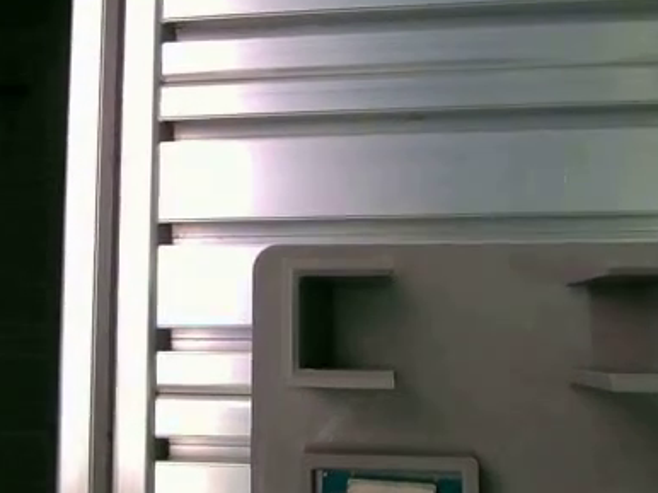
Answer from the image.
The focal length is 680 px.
Give me the depth of point [232, 176]. 247 mm
Tell me how far into the scene point [41, 476] sits, measured from the camera. 1055 mm
distance from camera to point [421, 212]? 247 mm
What depth would a depth sensor at the camera report for point [212, 86]? 251 mm
What's the depth to point [300, 57]? 252 mm
Find the real distance, not the image one, between point [314, 139] and point [430, 318]. 76 mm
Say the depth of point [430, 318]. 238 mm
Range to point [314, 139]? 247 mm
